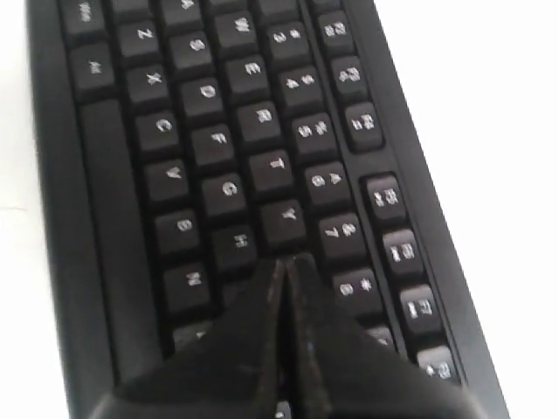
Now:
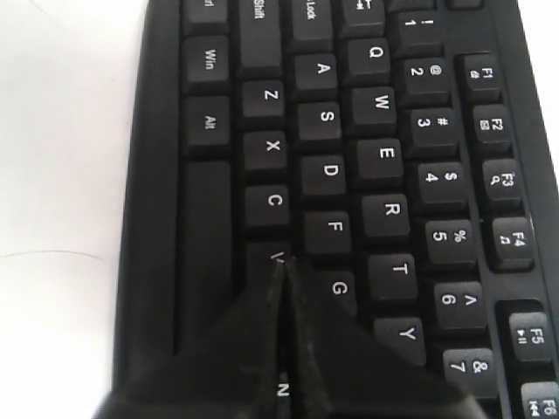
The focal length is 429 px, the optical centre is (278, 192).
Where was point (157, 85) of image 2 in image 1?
[43, 43]
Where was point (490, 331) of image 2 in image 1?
[355, 200]
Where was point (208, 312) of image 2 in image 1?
[118, 228]
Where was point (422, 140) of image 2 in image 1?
[282, 53]
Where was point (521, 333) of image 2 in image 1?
[378, 196]
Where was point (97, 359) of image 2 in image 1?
[35, 293]
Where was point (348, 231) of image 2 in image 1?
[230, 141]
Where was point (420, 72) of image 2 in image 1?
out of view
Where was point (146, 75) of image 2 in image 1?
[31, 36]
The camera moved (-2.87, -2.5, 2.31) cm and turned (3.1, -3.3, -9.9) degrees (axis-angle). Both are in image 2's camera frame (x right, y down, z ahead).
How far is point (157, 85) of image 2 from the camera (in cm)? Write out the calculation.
Match in image 1: (43, 43)
Lens distortion: small
Corrected for the turn = (43, 43) rotated by (-3.1, 3.3, 9.9) degrees = (104, 38)
Shift in x = 104 - 157 = -53 px
Pixels from centre = 104 - 278 = -174 px
Depth = (focal length * move right - pixels from centre * move ahead) / shift = (429 * (-2.87) - (-174) * 2.31) / (-53) = (-1231.23 - (-401.94)) / (-53) = -829.29 / (-53) = 15.6 cm
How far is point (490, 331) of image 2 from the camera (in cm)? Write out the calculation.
Match in image 1: (355, 200)
Lens distortion: small
Corrected for the turn = (355, 200) rotated by (-3.1, 3.3, 9.9) degrees = (376, 239)
Shift in x = 376 - 490 = -114 px
Pixels from centre = 376 - 278 = 98 px
Depth = (focal length * move right - pixels from centre * move ahead) / shift = (429 * (-2.87) - 98 * 2.31) / (-114) = (-1231.23 - 226.38) / (-114) = -1457.61 / (-114) = 12.8 cm
